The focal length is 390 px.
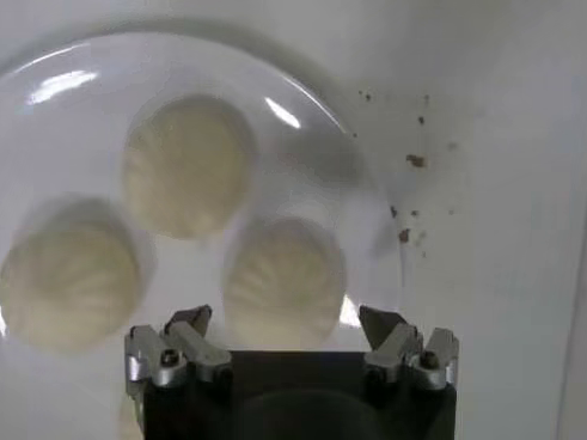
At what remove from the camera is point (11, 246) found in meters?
0.23

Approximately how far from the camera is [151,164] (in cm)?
24.3

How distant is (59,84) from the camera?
223 millimetres

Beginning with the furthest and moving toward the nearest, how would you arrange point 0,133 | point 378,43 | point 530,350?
point 530,350
point 378,43
point 0,133

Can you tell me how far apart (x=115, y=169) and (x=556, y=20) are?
1.081 feet

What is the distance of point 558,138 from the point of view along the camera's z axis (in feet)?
1.00

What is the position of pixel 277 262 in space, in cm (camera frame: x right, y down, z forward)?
(-1.1, 2.9, 26.7)

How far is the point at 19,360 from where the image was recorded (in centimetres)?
23.6

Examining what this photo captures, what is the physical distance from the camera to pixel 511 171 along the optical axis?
30.0 centimetres

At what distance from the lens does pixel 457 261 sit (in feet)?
0.97

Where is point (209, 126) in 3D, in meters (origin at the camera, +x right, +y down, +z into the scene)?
(-0.053, -0.059, 0.245)

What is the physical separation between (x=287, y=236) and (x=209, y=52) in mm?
126

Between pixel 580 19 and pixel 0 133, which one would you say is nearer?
pixel 0 133

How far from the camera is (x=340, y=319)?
281 mm

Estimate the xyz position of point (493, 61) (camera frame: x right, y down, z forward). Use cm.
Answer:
(14.3, -11.4, 29.0)

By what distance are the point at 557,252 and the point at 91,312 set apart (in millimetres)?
343

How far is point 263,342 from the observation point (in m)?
0.27

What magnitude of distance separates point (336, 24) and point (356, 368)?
219 mm

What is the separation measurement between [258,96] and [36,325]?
0.666ft

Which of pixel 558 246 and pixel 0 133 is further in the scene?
pixel 558 246

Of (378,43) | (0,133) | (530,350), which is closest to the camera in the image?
(0,133)

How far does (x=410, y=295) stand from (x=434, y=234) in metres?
0.05
